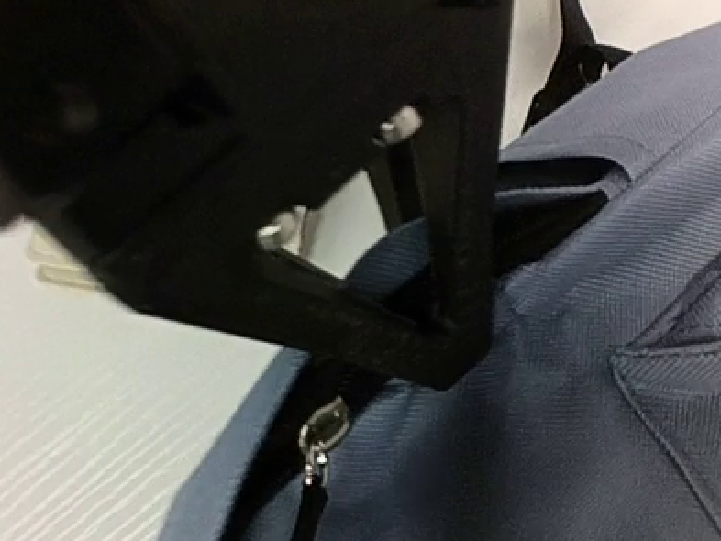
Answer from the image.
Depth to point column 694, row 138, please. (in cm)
Somewhere near 12.9 cm.
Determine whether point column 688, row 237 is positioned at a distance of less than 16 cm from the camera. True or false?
True.
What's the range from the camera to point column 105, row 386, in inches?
About 8.7 in.
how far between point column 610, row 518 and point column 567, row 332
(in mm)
Estimated: 42 mm.
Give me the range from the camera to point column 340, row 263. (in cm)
It's 23.6 cm away.
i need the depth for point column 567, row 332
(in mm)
It's about 135 mm away.
